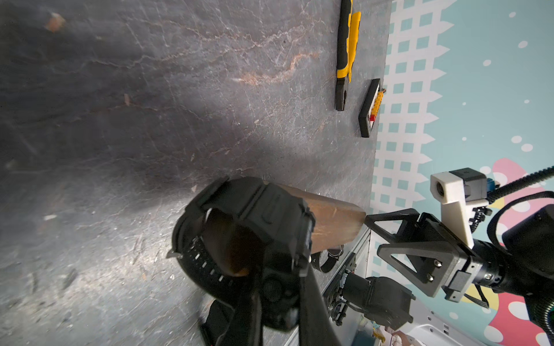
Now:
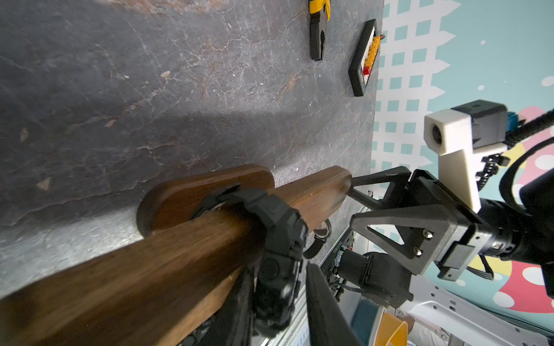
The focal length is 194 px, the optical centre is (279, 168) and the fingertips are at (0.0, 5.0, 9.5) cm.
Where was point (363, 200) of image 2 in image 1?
[382, 233]
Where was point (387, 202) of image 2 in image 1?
[401, 236]
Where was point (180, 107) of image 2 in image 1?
[260, 143]
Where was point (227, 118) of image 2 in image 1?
[282, 151]
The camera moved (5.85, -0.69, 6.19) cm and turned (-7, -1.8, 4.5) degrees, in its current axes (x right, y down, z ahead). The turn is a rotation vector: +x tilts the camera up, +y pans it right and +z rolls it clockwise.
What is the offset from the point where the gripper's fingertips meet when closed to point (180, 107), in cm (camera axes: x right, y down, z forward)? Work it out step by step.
In image 1: (260, 143)
Lens distortion: small
Without the rotation = (260, 143) rotated by (7, 1.8, -4.5) degrees = (263, 120)
Parallax in x = 263 - 180 = 83 px
Pixels from centre = 263 - 279 = -16 px
Depth = (focal length * move right - pixels from centre * move ahead) / parallax = (194 * 5.85 - (-16) * 6.19) / 83 = (1134.9 - (-99.04)) / 83 = 1233.94 / 83 = 14.9 cm
Right of the camera ~ -7.6 cm
Down from the camera ~ -4.3 cm
From the fingertips = (right, down, depth) - fingertips = (-7.6, -4.3, 14.9) - (0.0, 5.0, 9.5) = (-7.6, -9.3, 5.4) cm
Between the fingers? no
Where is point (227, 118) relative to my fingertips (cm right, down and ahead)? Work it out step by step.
In image 1: (282, 151)
Lens distortion: small
Without the rotation = (282, 151) rotated by (7, 1.8, -4.5) degrees = (286, 126)
Parallax in x = 286 - 227 = 59 px
Pixels from centre = 286 - 279 = 7 px
Depth = (focal length * move right - pixels from centre * move ahead) / parallax = (194 * 5.85 - 7 * 6.19) / 59 = (1134.9 - 43.33) / 59 = 1091.57 / 59 = 18.5 cm
Right of the camera ~ -4.9 cm
Down from the camera ~ -4.5 cm
From the fingertips = (right, down, depth) - fingertips = (-4.9, -4.5, 18.5) - (0.0, 5.0, 9.5) = (-4.9, -9.5, 9.0) cm
Between the fingers? no
